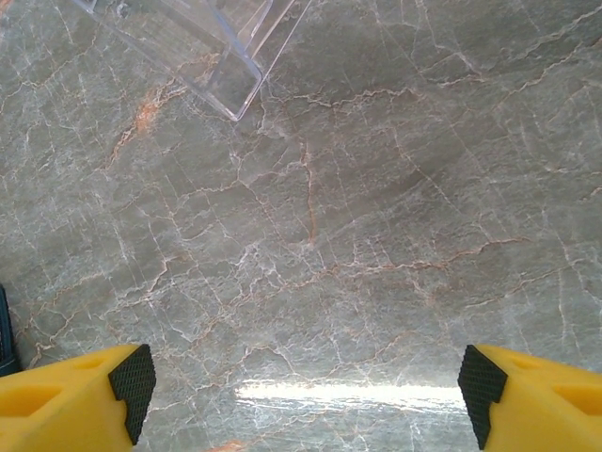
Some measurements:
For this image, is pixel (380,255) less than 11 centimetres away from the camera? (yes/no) no
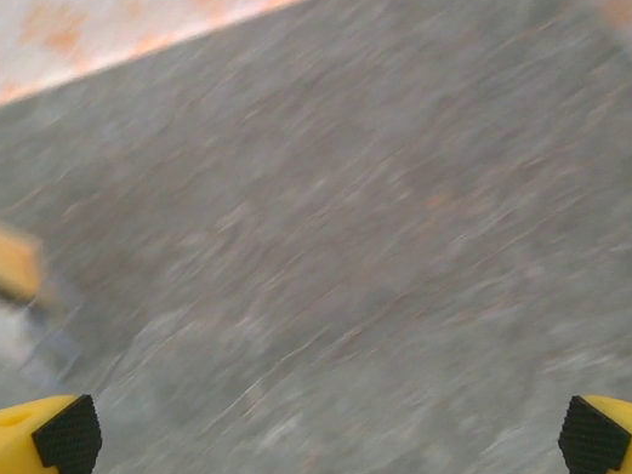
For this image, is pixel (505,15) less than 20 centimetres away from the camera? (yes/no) no
